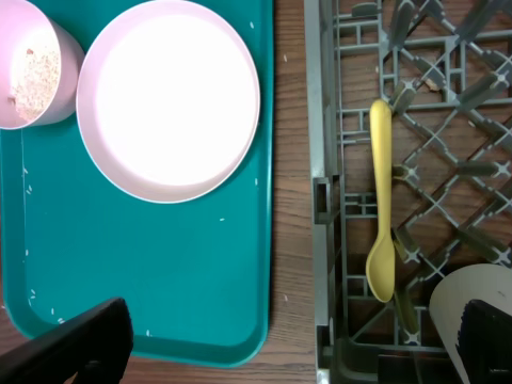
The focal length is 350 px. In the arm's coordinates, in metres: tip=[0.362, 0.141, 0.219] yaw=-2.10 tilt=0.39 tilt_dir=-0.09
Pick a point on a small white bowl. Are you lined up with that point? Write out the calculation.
Small white bowl: at (168, 86)
Spot straight below the gripper: (330, 231)
Error right in the image: about -0.167 m
Error up in the image: about 0.115 m
Image right, in the arm's axes = (cos(yaw), sin(yaw)) = (cos(-2.10), sin(-2.10)) = (-0.505, -0.863)
Image up, in the arm's axes = (-sin(yaw), cos(yaw)) = (0.863, -0.505)
Move = error right * image right + error up * image up = -0.167 * (-0.505, -0.863) + 0.115 * (0.863, -0.505) = (0.184, 0.086) m
Target = tip + move = (0.362, 0.141) + (0.184, 0.086) = (0.546, 0.227) m
Distance to move = sqrt(0.184^2 + 0.086^2) = 0.203 m
Lined up (within 0.02 m)? 0.203 >= 0.02, so no
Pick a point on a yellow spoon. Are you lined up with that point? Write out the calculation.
Yellow spoon: at (381, 255)
Spot straight below the gripper: (330, 231)
Error right in the image: about 0.036 m
Error up in the image: about -0.029 m
Image right, in the arm's axes = (cos(yaw), sin(yaw)) = (cos(-2.10), sin(-2.10)) = (-0.505, -0.863)
Image up, in the arm's axes = (-sin(yaw), cos(yaw)) = (0.863, -0.505)
Move = error right * image right + error up * image up = 0.036 * (-0.505, -0.863) + (-0.029) * (0.863, -0.505) = (-0.043, -0.016) m
Target = tip + move = (0.362, 0.141) + (-0.043, -0.016) = (0.319, 0.125) m
Distance to move = sqrt((-0.043)^2 + (-0.016)^2) = 0.046 m
Lined up (within 0.02 m)? 0.046 >= 0.02, so no
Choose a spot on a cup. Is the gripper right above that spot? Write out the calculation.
Cup: at (10, 31)
Spot straight below the gripper: (330, 231)
Error right in the image: about -0.329 m
Error up in the image: about 0.172 m
Image right, in the arm's axes = (cos(yaw), sin(yaw)) = (cos(-2.10), sin(-2.10)) = (-0.505, -0.863)
Image up, in the arm's axes = (-sin(yaw), cos(yaw)) = (0.863, -0.505)
Move = error right * image right + error up * image up = -0.329 * (-0.505, -0.863) + 0.172 * (0.863, -0.505) = (0.315, 0.197) m
Target = tip + move = (0.362, 0.141) + (0.315, 0.197) = (0.677, 0.338) m
Distance to move = sqrt(0.315^2 + 0.197^2) = 0.372 m
Lined up (within 0.02 m)? 0.372 >= 0.02, so no
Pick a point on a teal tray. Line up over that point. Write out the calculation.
Teal tray: at (99, 245)
Spot straight below the gripper: (330, 231)
Error right in the image: about -0.252 m
Error up in the image: about -0.047 m
Image right, in the arm's axes = (cos(yaw), sin(yaw)) = (cos(-2.10), sin(-2.10)) = (-0.505, -0.863)
Image up, in the arm's axes = (-sin(yaw), cos(yaw)) = (0.863, -0.505)
Move = error right * image right + error up * image up = -0.252 * (-0.505, -0.863) + (-0.047) * (0.863, -0.505) = (0.087, 0.241) m
Target = tip + move = (0.362, 0.141) + (0.087, 0.241) = (0.449, 0.382) m
Distance to move = sqrt(0.087^2 + 0.241^2) = 0.256 m
Lined up before the move (within 0.02 m)? 0.256 >= 0.02, so no
